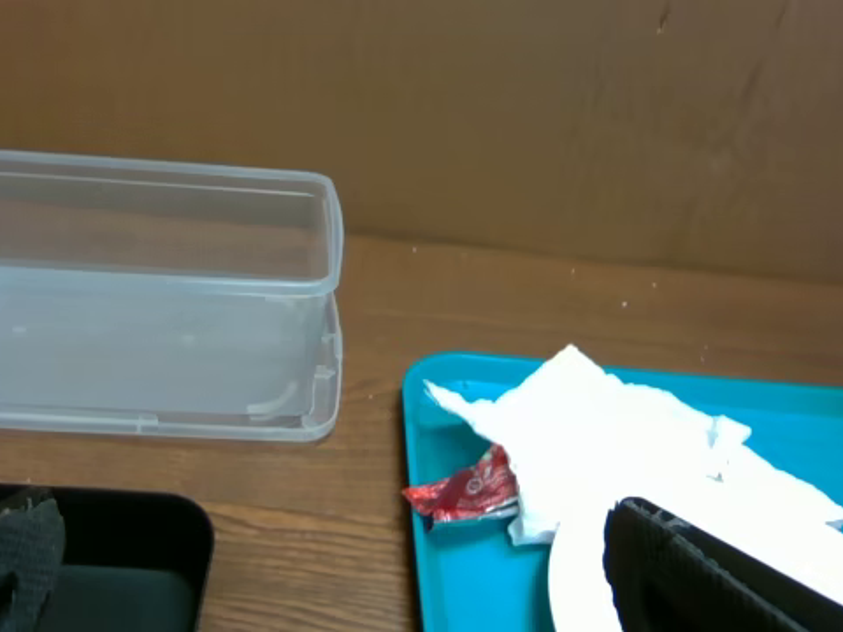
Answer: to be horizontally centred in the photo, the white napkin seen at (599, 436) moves left.
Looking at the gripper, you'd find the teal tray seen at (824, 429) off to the right in this shot.
